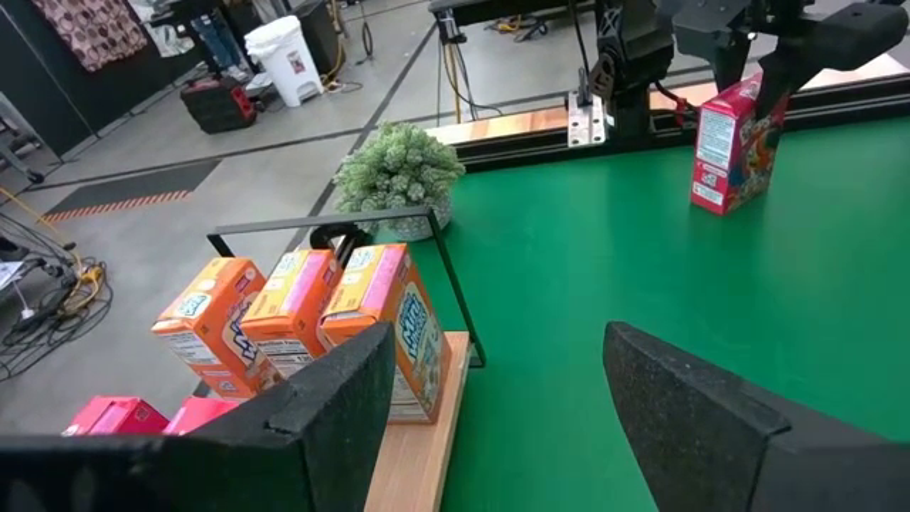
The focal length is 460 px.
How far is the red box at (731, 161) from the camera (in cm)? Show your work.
Real size ≈ 13.5 cm
Endpoints: (720, 214), (750, 76)
Size in the image = √((750 − 720)² + (214 − 76)²) = 141 px
Distance from the camera = focal length × real size / size in the image = 460 × 13.5 / 141 = 44.0 cm
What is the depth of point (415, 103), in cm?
323.1
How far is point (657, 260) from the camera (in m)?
0.47
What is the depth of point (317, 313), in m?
0.31
